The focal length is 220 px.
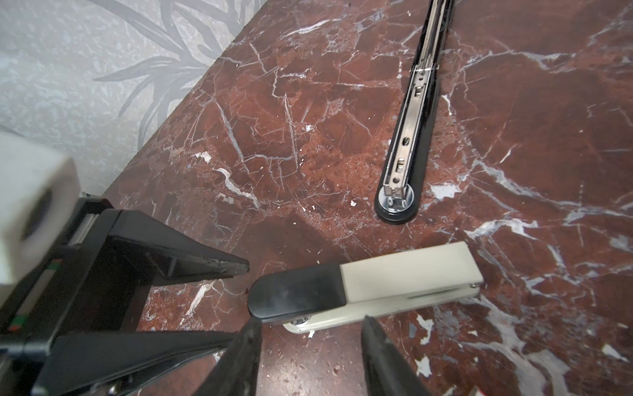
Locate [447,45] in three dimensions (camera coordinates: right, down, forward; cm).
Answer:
(15.9, -16.4, 25.3)

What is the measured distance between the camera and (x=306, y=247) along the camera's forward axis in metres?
0.221

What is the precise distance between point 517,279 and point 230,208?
0.923 ft

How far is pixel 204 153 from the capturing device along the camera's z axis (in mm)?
372

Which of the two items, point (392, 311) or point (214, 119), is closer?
point (392, 311)

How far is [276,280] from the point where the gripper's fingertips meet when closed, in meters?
0.053

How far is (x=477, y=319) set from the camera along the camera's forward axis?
14.7 centimetres

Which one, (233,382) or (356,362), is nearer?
(233,382)

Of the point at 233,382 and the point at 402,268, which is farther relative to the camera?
the point at 402,268

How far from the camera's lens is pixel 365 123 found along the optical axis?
0.840ft

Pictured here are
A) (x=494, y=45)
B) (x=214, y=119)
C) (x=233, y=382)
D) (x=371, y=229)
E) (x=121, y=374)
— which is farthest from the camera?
(x=214, y=119)

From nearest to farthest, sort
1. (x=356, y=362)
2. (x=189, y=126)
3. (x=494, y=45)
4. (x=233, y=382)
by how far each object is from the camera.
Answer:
(x=233, y=382) < (x=356, y=362) < (x=494, y=45) < (x=189, y=126)

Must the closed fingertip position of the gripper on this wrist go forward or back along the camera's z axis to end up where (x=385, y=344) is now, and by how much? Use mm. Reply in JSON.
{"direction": "back", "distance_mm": 19}

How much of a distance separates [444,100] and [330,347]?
0.794ft

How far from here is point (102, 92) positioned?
0.478 metres

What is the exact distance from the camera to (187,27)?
0.527m

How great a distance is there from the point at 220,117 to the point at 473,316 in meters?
0.425

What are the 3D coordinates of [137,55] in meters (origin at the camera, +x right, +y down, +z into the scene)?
(-0.375, -0.297, 0.490)

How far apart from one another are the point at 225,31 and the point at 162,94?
0.735 feet

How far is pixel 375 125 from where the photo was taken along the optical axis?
24.9 centimetres

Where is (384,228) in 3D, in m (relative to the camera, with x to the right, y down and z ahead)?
(0.068, 0.024, 0.197)

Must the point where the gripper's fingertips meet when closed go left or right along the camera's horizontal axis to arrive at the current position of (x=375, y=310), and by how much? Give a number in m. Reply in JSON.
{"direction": "right", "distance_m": 0.046}

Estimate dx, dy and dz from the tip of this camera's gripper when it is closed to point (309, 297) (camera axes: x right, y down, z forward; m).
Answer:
(0.001, 0.005, 0.040)

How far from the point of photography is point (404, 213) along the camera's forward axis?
0.615 ft

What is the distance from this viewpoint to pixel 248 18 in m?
0.605

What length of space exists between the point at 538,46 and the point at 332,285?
280 mm

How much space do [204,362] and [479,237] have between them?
0.858 feet
